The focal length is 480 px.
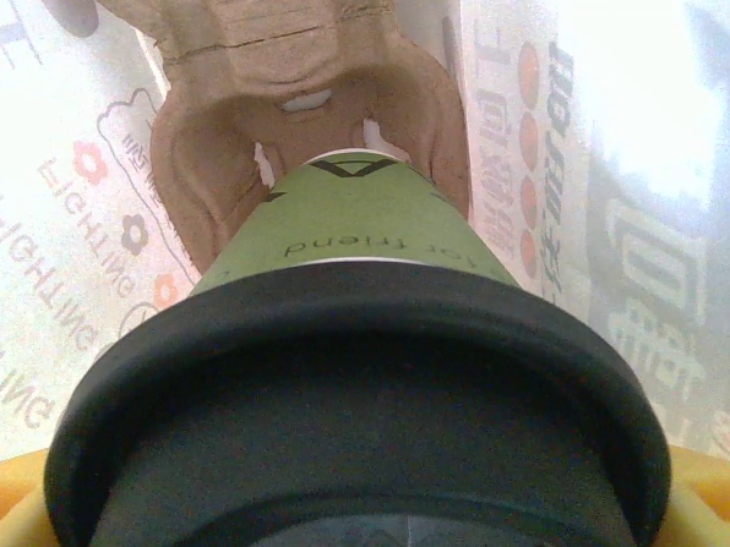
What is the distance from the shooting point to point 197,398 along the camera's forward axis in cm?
6.1

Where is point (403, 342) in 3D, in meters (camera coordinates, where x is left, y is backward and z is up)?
(-0.005, -0.060, -0.009)

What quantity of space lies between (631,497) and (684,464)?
11mm

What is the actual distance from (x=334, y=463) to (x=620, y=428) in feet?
0.13

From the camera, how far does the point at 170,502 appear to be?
0.05 meters

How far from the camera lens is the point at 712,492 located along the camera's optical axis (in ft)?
0.23

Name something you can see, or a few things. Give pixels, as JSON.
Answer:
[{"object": "bag", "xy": [39, 218]}, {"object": "takeout coffee", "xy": [358, 230]}, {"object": "cardboard carrier", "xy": [211, 157]}]

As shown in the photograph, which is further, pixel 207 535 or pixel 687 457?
pixel 687 457

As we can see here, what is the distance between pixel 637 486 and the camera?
7.1 cm

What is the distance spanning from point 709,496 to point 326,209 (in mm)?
75

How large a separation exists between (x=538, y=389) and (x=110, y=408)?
0.181 feet

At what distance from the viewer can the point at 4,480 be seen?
70 millimetres

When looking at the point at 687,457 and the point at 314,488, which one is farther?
the point at 687,457

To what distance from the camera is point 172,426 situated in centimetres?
6.1

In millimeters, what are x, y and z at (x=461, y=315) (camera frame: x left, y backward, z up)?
(-11, -56, -5)

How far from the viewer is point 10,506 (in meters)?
0.07

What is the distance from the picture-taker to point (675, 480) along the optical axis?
0.243 feet
